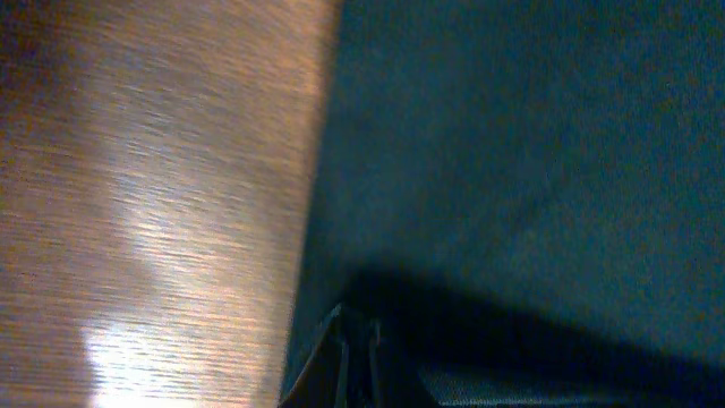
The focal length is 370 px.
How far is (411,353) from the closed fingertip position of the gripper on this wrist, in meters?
0.050

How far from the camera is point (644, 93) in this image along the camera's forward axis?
110mm

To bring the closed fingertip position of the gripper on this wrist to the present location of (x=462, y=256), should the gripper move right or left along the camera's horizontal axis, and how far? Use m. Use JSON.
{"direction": "right", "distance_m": 0.034}

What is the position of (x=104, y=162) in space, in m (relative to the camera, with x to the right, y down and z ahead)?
(-0.076, -0.012, 0.106)

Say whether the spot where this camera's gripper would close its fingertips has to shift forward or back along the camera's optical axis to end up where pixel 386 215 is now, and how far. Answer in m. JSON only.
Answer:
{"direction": "forward", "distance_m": 0.023}

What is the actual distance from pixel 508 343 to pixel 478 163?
0.073 metres

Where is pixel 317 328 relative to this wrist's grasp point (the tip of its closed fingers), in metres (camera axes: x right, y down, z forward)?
(-0.016, 0.010, 0.035)

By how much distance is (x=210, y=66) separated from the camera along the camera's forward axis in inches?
3.92

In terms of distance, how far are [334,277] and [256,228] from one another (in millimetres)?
30

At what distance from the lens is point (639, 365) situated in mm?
150

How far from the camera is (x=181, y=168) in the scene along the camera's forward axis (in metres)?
0.108

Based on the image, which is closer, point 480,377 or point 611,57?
point 611,57

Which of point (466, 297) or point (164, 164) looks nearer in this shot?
point (164, 164)

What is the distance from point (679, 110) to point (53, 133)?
18.6 centimetres

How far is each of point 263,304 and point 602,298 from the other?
12.4 cm

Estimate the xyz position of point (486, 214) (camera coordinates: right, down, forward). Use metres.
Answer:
(0.040, 0.003, 0.121)

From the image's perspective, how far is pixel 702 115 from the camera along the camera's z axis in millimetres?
114

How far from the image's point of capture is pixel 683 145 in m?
0.118

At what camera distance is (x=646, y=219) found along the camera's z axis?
0.126 m

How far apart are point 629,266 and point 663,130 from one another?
0.161 feet

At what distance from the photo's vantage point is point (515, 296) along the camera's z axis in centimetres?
13.2

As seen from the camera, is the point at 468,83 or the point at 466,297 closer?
the point at 468,83

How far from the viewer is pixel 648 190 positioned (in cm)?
12.3

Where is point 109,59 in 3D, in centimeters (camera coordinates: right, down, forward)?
(-6.8, -3.9, 9.7)
